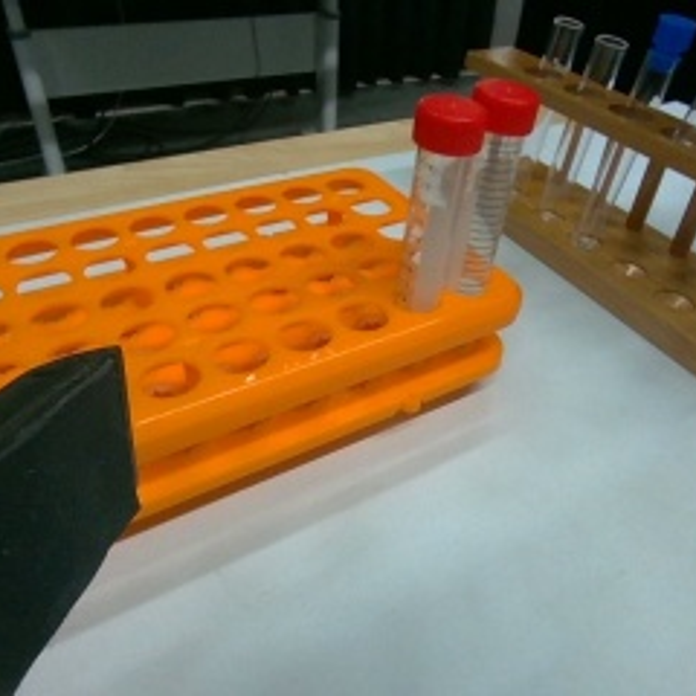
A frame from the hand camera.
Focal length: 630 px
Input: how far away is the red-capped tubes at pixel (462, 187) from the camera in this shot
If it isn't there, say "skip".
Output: I'd estimate 19.2 cm.
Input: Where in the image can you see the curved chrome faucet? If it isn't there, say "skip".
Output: skip
